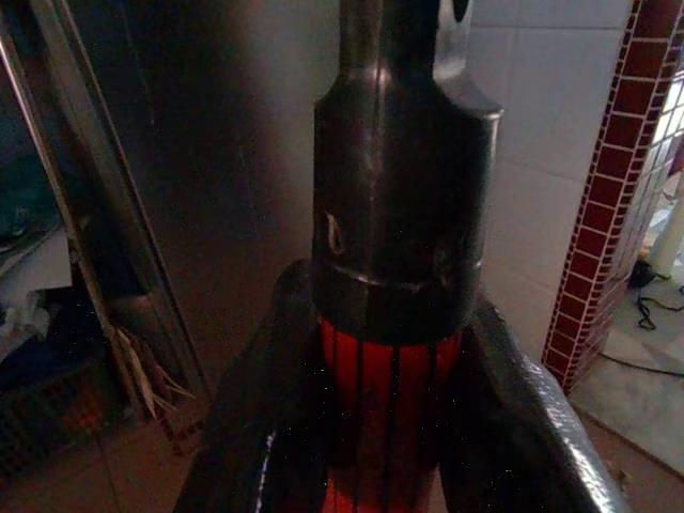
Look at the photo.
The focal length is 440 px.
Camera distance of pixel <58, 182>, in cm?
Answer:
About 69.5 cm.
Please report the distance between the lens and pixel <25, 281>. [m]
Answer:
That's 0.649 m.
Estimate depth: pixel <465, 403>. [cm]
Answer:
6.3 cm.
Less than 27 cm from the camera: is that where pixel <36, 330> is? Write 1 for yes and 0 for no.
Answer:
0
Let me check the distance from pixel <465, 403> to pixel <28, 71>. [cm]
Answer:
They're about 79.0 cm apart.
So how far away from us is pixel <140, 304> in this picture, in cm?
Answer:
Estimated at 84.8 cm.
